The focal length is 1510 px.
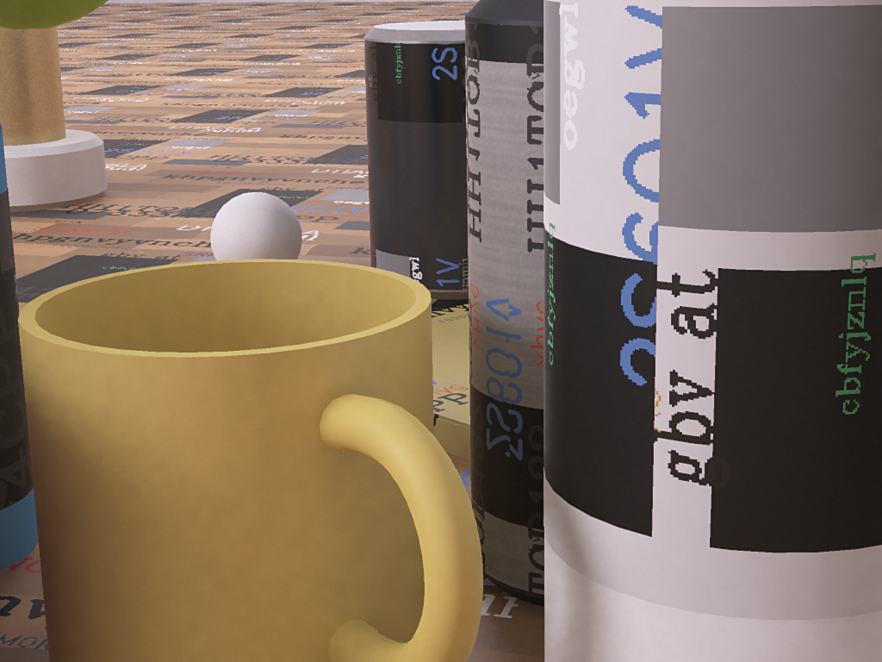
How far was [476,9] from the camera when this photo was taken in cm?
32.1

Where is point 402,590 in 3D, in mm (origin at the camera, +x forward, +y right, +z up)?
(290, -7, -50)

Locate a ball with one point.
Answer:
[256, 229]

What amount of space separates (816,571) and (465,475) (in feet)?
0.629

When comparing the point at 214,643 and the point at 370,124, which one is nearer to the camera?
the point at 214,643

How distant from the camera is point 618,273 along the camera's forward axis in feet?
0.787

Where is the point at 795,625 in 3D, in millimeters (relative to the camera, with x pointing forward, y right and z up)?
(242, 57, -47)

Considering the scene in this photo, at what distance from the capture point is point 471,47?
0.321m

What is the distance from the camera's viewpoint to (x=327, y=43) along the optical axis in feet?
6.925

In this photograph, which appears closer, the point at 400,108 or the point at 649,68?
the point at 649,68

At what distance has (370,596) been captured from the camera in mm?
283

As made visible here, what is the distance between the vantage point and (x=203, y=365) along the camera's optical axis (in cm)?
26.0

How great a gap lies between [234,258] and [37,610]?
31.5 cm

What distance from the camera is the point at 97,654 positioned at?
0.282m

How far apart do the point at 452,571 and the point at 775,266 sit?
7.1 centimetres

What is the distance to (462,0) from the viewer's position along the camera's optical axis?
332.0cm

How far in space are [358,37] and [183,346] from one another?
1.937m

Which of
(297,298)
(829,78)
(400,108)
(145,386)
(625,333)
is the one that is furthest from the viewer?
(400,108)
